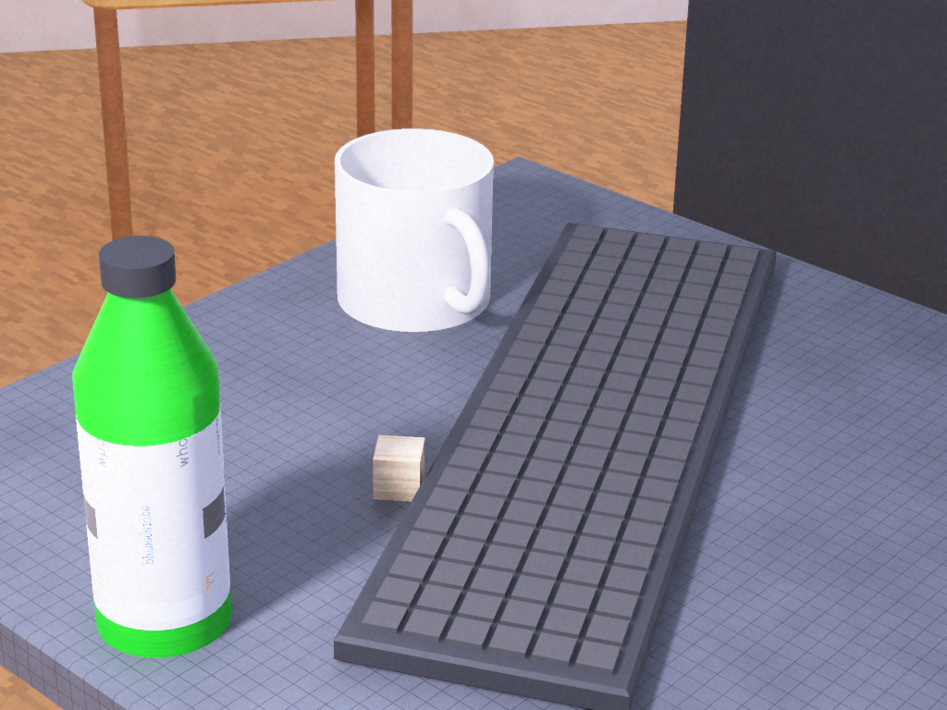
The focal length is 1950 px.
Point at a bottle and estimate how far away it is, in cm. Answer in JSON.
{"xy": [152, 461], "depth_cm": 79.8}
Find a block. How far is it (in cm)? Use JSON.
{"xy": [398, 467], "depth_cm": 94.8}
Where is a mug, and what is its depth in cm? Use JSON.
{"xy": [413, 234], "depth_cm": 107.7}
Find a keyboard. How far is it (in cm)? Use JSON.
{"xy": [569, 475], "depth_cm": 94.8}
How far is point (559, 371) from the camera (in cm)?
103.7
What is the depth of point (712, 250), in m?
1.17
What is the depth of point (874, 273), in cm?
141.2
